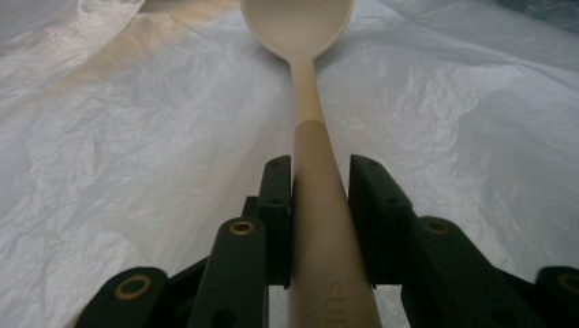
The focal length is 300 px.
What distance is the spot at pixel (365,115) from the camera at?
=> 7.7in
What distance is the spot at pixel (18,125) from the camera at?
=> 7.6in
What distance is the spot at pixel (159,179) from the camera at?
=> 6.4in
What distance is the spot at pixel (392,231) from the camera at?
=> 2.9in
